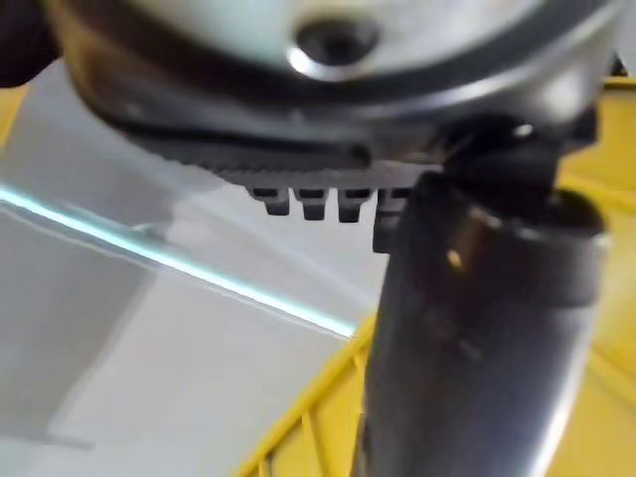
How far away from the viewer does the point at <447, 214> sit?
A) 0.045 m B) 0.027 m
A
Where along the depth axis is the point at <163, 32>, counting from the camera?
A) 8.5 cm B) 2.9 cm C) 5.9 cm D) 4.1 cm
D
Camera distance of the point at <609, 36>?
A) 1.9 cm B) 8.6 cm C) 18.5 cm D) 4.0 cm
D
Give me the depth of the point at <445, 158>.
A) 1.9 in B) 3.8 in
A
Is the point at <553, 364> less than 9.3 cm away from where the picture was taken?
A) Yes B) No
A
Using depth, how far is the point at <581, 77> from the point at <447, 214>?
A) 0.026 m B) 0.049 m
A
